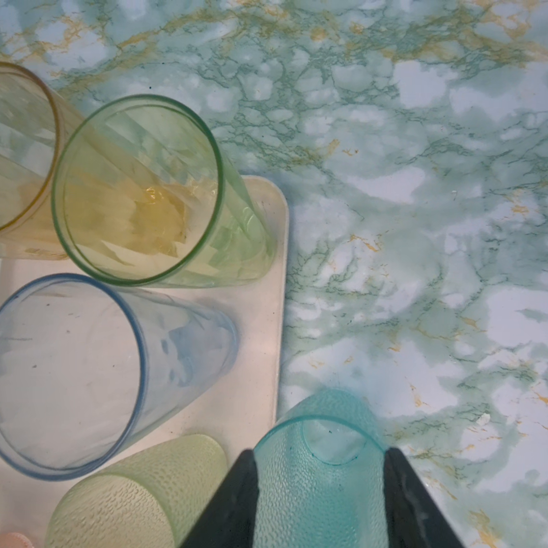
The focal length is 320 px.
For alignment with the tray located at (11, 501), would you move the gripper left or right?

Left.

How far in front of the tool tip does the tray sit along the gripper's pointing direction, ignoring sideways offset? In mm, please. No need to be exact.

Approximately 111 millimeters.

